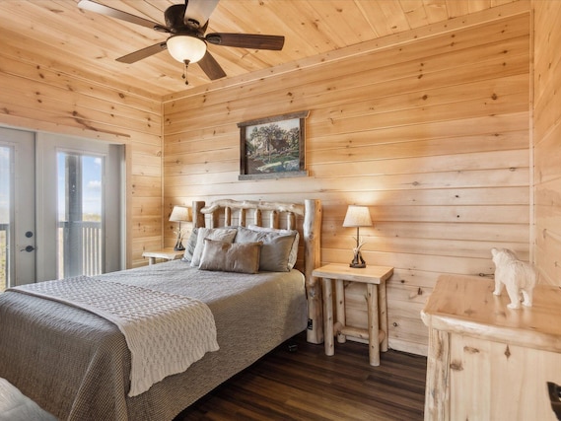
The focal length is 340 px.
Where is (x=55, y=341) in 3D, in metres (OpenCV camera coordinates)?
(-1.14, 0.67, 1.68)

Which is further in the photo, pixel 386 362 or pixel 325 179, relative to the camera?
pixel 325 179

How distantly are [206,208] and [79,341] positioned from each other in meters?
2.45

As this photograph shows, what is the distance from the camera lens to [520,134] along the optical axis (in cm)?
253

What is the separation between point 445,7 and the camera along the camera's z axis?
8.53ft

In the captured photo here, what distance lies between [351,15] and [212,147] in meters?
2.11

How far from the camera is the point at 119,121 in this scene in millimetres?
4011

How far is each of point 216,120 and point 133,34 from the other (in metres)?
1.32

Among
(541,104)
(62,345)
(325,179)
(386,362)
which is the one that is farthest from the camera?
(325,179)

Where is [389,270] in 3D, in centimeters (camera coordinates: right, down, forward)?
(92, 51, 291)

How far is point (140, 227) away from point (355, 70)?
10.2 feet

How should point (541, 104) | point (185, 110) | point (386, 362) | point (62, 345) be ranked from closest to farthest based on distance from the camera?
1. point (62, 345)
2. point (541, 104)
3. point (386, 362)
4. point (185, 110)

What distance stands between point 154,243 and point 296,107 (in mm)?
2551

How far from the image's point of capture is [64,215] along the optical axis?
11.6 ft

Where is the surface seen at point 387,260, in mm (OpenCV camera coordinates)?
(941, 442, 3025)

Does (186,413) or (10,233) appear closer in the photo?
(186,413)

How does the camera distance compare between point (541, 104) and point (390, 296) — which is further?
point (390, 296)

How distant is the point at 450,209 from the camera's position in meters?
2.77

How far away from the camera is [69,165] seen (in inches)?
141

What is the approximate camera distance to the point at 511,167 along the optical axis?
8.38ft

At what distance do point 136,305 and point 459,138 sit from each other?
264 centimetres

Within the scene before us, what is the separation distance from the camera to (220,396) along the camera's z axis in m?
2.26

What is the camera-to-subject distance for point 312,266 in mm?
3186
